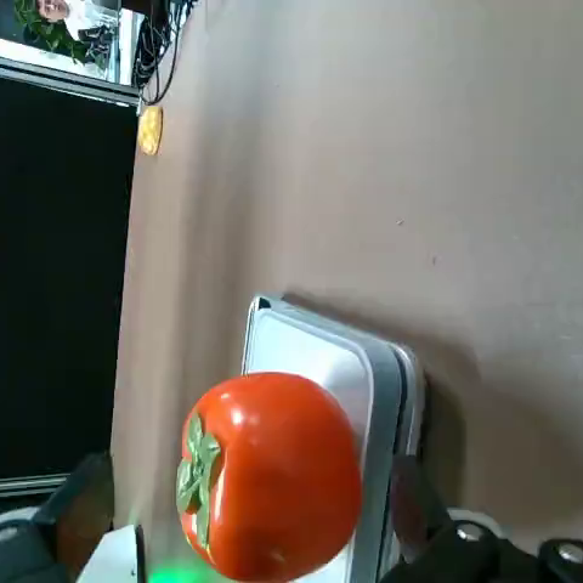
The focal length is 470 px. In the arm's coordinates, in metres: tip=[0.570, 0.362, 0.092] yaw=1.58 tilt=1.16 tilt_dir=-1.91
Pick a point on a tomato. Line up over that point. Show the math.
Tomato: pixel (271, 477)
Where the gripper would land: (289, 455)
Offset right in the image ~ -0.003 m
Offset up in the image ~ -0.007 m
Image right, in the arm's axes = (cos(yaw), sin(yaw)) = (cos(1.58), sin(1.58)) = (-0.009, 1.000)
Image up, in the arm's axes = (-sin(yaw), cos(yaw)) = (-1.000, -0.009)
Move = offset right * image right + offset up * image up = -0.003 * (-0.009, 1.000) + (-0.007) * (-1.000, -0.009) = (0.007, -0.003) m
New position = tip + move = (0.570, 0.362) + (0.007, -0.003) = (0.577, 0.359) m
Distance to move = sqrt(0.007**2 + (-0.003)**2) = 0.008 m
Lined up before the move (within 0.02 m)? 0.008 < 0.02, so yes
